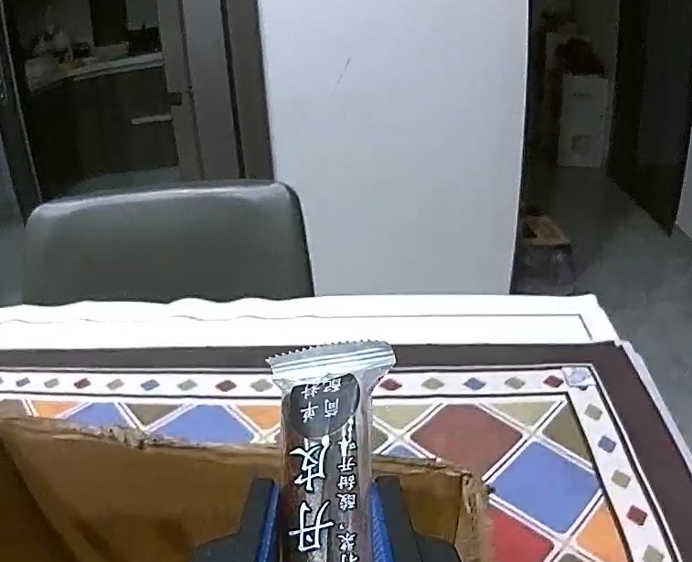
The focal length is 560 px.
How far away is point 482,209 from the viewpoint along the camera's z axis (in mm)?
1353

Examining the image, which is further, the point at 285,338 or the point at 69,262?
the point at 69,262

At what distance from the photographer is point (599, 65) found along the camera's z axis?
10.014 feet

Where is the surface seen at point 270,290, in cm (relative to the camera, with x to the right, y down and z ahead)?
(-8.5, 1.0, 62.8)

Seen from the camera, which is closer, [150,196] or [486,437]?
[486,437]

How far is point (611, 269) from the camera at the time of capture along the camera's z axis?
2159mm

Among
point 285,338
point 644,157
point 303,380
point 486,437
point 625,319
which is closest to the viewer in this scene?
point 303,380

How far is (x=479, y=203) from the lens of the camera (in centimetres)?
134.5

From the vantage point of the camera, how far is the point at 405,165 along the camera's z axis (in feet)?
4.29

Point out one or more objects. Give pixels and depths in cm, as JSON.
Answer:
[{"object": "thin dark snack stick", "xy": [326, 535], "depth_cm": 10.0}, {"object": "table", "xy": [497, 319], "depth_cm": 56.0}]

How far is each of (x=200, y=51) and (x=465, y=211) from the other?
78.5 cm

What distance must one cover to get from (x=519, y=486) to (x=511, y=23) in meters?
1.08

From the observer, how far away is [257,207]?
0.63 m

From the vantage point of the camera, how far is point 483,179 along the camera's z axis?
131.5cm

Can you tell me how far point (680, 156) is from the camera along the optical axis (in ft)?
7.59

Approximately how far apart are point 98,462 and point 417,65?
45.22 inches

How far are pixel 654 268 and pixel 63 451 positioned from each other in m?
2.43

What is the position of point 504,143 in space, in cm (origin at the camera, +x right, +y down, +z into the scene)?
(37.1, -32.7, 126.9)
